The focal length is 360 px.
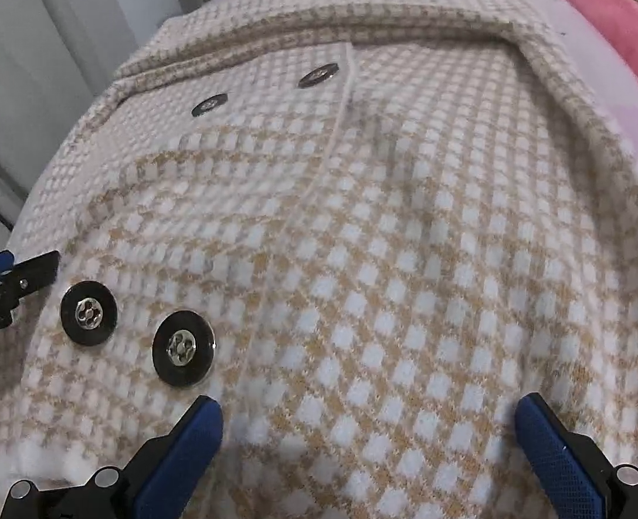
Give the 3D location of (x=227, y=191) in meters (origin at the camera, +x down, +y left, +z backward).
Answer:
(-0.035, 0.047, -0.181)

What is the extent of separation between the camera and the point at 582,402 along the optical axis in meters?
0.091

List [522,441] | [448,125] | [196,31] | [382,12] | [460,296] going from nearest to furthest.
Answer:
[522,441], [460,296], [448,125], [382,12], [196,31]

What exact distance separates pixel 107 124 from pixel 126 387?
0.897 ft

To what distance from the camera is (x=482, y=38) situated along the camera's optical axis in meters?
0.216

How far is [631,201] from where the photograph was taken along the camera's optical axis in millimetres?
117

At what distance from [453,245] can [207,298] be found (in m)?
0.103

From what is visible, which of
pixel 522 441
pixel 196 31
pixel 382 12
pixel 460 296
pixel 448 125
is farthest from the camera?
pixel 196 31

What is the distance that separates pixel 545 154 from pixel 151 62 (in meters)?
0.354

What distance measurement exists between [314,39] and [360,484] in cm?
28.8

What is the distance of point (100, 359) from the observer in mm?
150

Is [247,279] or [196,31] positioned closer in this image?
[247,279]

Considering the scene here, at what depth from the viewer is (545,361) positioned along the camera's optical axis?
10.6cm

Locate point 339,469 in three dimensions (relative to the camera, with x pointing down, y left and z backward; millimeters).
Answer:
(68, -5, -104)

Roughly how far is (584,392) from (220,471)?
134 millimetres

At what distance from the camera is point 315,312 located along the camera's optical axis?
0.435 ft

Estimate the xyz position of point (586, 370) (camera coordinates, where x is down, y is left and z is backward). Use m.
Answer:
(0.036, -0.091, -0.095)

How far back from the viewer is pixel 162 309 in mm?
152

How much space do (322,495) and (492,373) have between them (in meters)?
0.073

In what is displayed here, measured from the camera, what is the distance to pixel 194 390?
13.0 centimetres

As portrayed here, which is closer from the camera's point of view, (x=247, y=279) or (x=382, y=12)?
(x=247, y=279)

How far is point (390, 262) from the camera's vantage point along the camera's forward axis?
0.143 meters

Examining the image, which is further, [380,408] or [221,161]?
[221,161]
